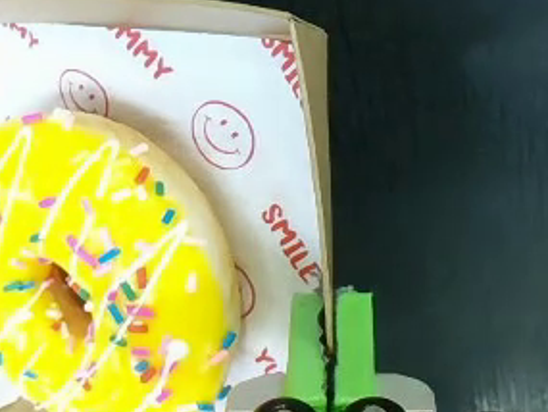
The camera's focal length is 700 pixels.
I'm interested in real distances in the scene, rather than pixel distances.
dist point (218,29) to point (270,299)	2.5 in
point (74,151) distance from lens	6.2 in
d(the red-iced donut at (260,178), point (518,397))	not in view
